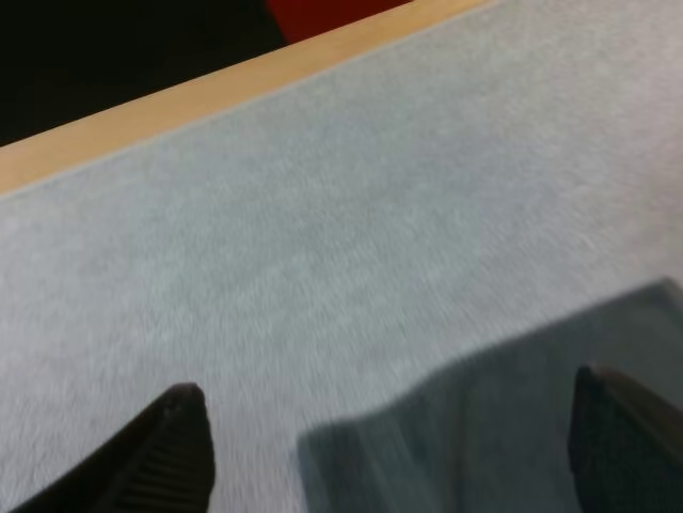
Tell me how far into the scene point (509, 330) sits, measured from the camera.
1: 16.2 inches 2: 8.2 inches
1
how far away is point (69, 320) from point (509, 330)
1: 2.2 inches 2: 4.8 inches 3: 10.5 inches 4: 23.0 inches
3
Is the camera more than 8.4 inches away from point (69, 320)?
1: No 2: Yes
2
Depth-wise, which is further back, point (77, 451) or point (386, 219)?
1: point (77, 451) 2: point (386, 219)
2
